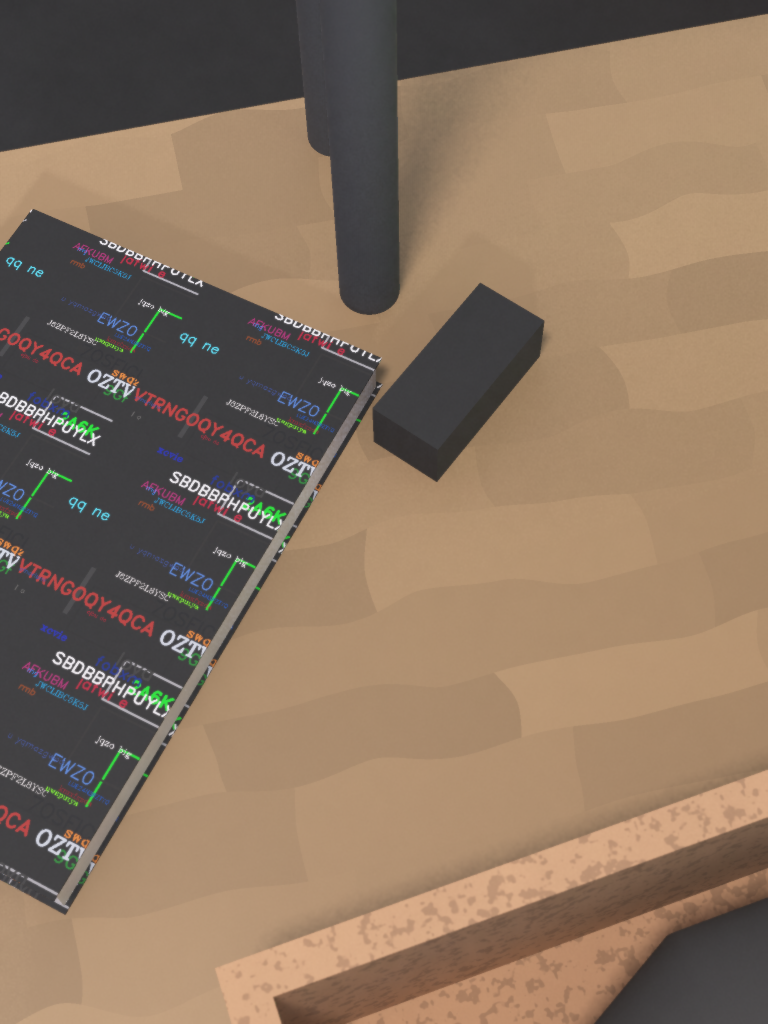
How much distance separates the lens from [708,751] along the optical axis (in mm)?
501

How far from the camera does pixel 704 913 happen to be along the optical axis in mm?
475

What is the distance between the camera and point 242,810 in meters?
0.494

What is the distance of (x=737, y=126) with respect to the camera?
24.11 inches

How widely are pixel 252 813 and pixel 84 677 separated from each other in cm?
6.7

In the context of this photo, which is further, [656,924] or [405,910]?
[656,924]

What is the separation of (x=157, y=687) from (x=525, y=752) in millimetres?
116

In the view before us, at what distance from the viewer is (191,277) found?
56.3cm

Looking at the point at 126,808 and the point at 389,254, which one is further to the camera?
the point at 389,254

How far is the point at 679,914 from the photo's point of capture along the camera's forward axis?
1.558 feet

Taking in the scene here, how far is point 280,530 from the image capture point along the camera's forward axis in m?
0.527

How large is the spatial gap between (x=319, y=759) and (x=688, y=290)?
21.8 centimetres

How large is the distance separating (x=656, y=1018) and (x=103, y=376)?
0.279m

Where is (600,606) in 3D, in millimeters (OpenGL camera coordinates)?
(70, -31, -523)

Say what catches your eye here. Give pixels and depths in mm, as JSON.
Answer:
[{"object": "book", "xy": [135, 517], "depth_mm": 521}]

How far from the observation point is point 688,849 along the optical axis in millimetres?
415

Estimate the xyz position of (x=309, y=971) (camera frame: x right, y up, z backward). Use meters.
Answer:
(-0.018, -0.114, -0.399)

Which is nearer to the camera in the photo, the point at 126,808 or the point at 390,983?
the point at 390,983
